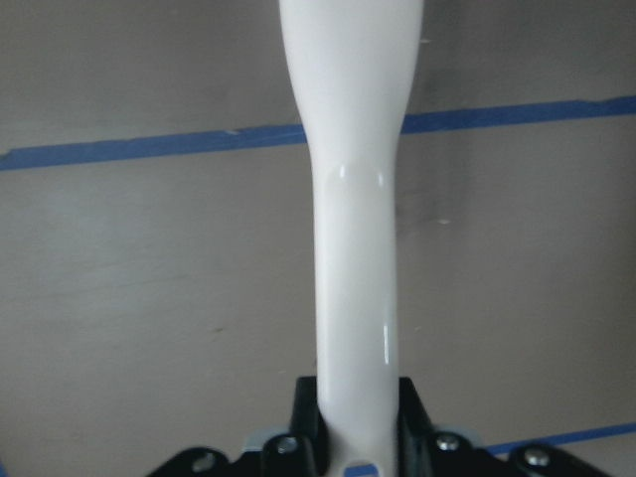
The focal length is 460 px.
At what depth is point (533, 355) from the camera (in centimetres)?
30.3

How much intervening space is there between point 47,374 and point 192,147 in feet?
0.53

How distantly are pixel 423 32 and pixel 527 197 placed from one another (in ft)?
0.35

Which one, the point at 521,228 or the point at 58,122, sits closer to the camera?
the point at 58,122

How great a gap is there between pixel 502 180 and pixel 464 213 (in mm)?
27

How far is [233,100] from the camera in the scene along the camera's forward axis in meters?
0.22

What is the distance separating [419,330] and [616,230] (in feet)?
0.43

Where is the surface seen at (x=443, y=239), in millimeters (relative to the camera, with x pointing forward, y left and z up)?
(263, -71, 0)

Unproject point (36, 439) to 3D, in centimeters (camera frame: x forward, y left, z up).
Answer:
(28.3, 17.5, -12.3)

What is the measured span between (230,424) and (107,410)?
7.5cm

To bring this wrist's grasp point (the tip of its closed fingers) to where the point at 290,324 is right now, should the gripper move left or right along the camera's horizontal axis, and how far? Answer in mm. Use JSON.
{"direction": "left", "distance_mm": 29}

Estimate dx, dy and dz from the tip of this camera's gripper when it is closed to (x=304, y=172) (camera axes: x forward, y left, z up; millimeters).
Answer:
(78, 20, 93)

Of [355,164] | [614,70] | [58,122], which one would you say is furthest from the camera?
[614,70]

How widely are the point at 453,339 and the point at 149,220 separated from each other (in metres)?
0.19

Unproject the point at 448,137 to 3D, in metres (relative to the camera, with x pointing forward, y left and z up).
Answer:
(0.240, -0.067, 0.053)

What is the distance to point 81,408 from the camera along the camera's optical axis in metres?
0.28

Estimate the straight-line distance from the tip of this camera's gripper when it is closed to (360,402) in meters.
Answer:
0.03

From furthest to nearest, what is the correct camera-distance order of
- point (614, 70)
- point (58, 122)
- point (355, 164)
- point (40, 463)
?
point (40, 463)
point (614, 70)
point (58, 122)
point (355, 164)

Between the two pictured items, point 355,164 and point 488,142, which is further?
point 488,142

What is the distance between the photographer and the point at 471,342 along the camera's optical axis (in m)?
0.29

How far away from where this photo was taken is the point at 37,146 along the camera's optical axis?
219 mm

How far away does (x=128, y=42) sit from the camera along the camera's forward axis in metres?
0.21

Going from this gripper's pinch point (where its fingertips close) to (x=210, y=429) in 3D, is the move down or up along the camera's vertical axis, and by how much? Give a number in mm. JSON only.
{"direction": "down", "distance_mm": 64}

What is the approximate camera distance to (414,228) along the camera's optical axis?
25.8 cm

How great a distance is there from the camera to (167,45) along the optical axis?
0.21m

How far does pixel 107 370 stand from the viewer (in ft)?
0.89

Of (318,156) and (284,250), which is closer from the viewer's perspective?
(318,156)
